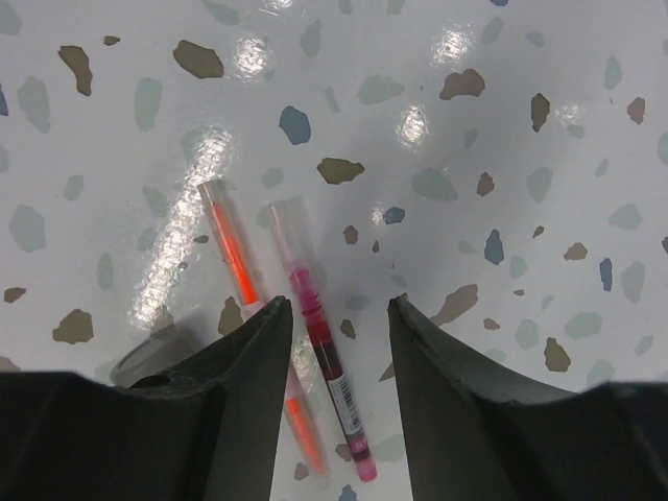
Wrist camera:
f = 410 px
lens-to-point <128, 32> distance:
160mm.
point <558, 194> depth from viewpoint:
184mm.
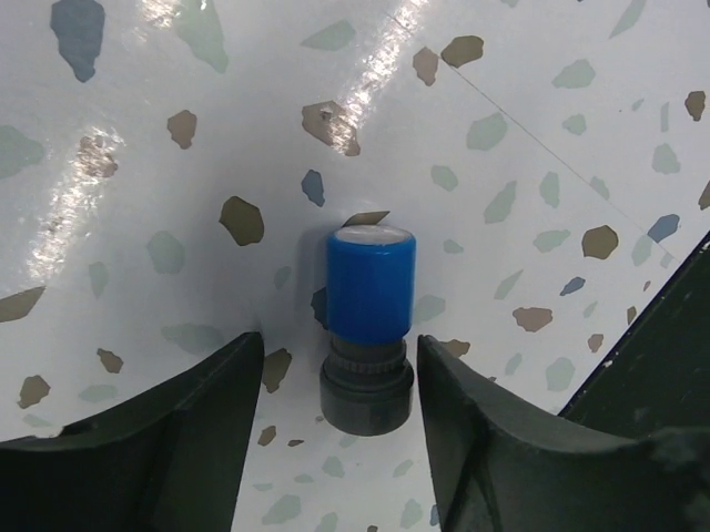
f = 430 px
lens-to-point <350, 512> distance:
202mm.
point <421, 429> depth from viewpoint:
192mm.
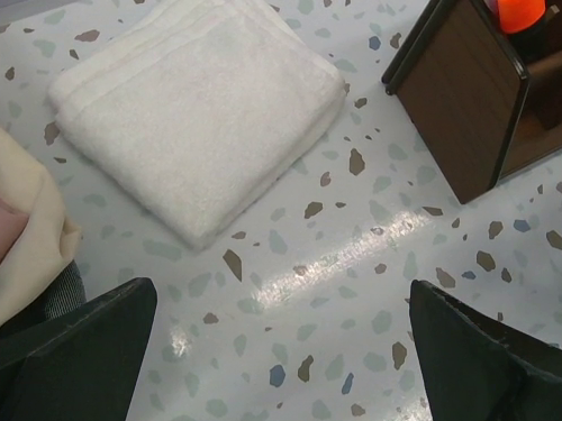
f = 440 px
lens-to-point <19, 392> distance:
79mm.
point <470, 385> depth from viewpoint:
94mm.
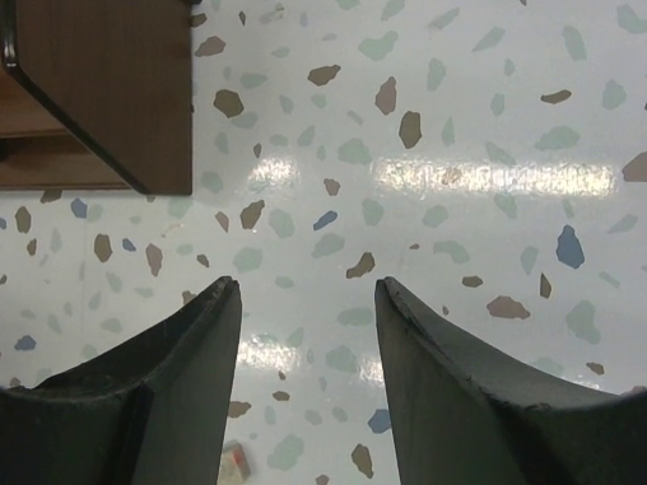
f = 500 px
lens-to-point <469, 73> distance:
268mm.
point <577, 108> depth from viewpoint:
255mm.
